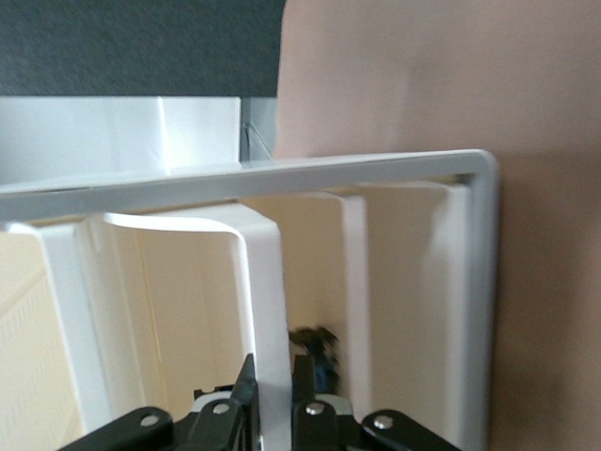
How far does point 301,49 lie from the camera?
1.723ft

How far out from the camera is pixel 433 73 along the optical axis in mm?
287

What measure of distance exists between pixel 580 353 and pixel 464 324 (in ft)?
0.202

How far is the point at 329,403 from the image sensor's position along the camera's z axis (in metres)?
0.121

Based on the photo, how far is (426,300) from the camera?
26.9cm

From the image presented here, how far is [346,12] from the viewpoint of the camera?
0.403 m

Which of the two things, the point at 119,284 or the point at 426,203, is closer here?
the point at 119,284

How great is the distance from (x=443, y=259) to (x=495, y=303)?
4.3 centimetres

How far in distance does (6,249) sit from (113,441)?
0.205m

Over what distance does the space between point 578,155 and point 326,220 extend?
0.127 metres

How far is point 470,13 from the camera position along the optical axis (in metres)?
0.250

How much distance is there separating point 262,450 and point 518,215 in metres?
0.183

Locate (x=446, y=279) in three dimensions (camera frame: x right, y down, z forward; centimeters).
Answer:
(9.0, 3.3, 24.8)

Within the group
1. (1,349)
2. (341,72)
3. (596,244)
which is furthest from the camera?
(341,72)

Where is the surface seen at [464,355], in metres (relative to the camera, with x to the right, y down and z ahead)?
(0.101, 0.080, 0.247)

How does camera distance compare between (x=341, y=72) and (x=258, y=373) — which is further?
(x=341, y=72)

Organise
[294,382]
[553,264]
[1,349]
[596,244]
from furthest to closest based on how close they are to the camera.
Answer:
[1,349] → [553,264] → [596,244] → [294,382]

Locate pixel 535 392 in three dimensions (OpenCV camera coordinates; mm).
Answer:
(133, 95, 223)

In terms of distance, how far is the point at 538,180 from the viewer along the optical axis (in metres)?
0.213

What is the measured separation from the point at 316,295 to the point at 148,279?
0.348 feet

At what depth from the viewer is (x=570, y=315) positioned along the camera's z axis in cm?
20.1

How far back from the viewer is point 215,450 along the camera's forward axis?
9.2 centimetres

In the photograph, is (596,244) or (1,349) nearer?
(596,244)
